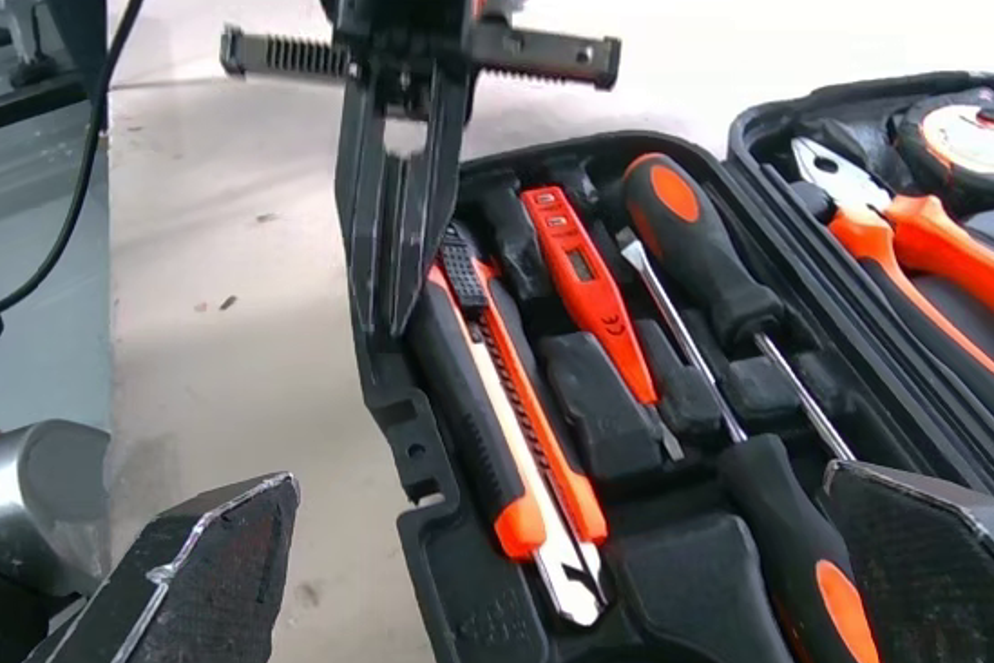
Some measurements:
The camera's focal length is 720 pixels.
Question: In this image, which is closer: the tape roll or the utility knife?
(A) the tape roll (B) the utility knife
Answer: B

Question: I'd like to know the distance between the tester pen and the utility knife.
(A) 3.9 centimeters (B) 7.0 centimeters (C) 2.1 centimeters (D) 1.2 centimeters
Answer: B

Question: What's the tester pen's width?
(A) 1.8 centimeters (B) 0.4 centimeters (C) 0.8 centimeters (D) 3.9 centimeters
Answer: A

